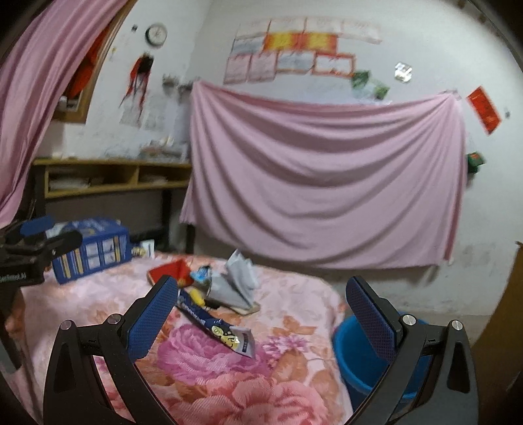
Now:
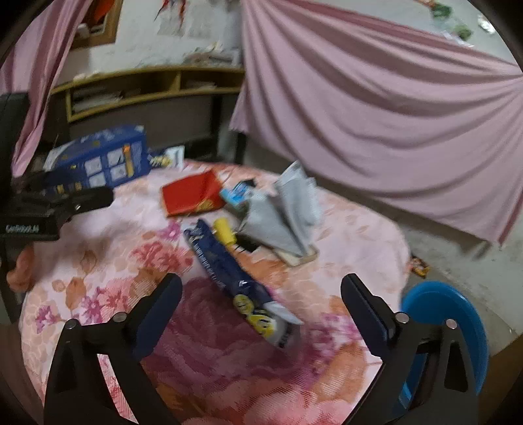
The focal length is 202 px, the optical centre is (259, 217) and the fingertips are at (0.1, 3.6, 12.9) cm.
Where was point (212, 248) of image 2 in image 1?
[192, 305]
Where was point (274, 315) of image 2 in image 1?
[237, 332]
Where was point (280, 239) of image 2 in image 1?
[233, 299]
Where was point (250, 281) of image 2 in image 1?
[219, 319]
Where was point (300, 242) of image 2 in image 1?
[246, 300]
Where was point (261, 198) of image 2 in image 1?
[218, 275]
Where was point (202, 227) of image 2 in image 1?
[184, 294]
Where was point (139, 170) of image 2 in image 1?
[124, 257]
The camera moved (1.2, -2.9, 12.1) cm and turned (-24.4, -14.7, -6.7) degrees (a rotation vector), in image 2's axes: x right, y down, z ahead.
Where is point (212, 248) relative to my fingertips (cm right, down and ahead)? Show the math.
Same point in image 1: (192, 305)
Lens distortion: too large to triangulate
Estimated depth ≈ 16.5 cm
Right of the camera ≈ -4.0 cm
Down from the camera ≈ 2.6 cm
From the fingertips = (right, down, depth) - fingertips = (-4.0, 2.6, 16.5) - (0.1, 3.6, 12.9) = (-4.1, -1.0, 3.6) cm
Between the fingers? no
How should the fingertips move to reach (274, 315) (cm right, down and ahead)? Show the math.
Same point in image 1: (237, 332)
Lens distortion: too large to triangulate
Estimated depth ≈ 12.3 cm
Right of the camera ≈ 1.0 cm
Down from the camera ≈ 6.5 cm
From the fingertips = (right, down, depth) - fingertips = (1.0, 6.5, 12.3) - (0.1, 3.6, 12.9) = (0.9, 2.9, -0.6) cm
Between the fingers? no
